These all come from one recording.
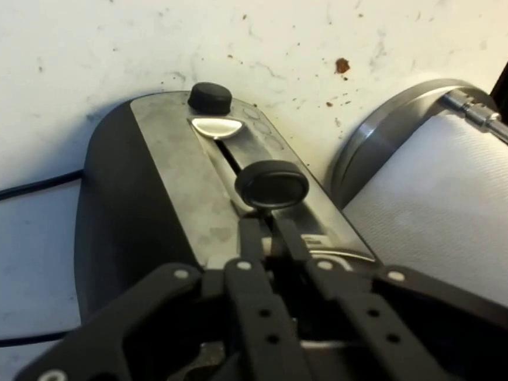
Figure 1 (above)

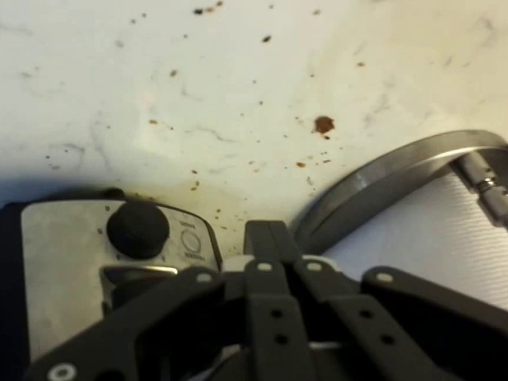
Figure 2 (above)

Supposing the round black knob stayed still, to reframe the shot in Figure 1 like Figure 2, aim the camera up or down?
up

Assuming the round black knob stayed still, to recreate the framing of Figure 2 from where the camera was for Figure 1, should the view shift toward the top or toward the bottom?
toward the top

